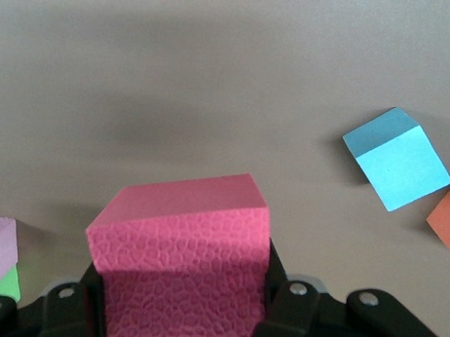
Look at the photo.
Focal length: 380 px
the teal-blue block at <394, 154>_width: 0.057 meters
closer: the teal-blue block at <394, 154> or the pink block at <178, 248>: the pink block
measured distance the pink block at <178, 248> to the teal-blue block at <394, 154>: 0.251 meters
